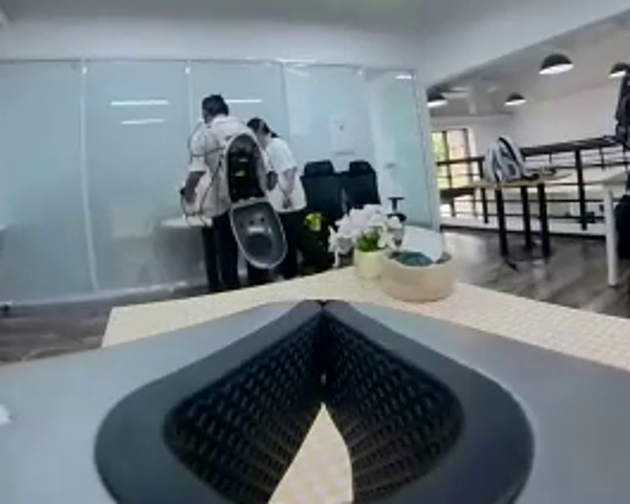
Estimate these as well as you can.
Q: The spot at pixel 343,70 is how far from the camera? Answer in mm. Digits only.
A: 3888
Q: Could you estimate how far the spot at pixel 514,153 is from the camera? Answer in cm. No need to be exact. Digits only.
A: 274
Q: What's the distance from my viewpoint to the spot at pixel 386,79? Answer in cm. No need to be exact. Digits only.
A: 417
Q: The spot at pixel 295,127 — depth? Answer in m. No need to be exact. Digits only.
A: 3.77
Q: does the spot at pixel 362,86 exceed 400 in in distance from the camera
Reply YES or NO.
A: NO
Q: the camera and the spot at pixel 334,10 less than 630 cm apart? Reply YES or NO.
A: YES
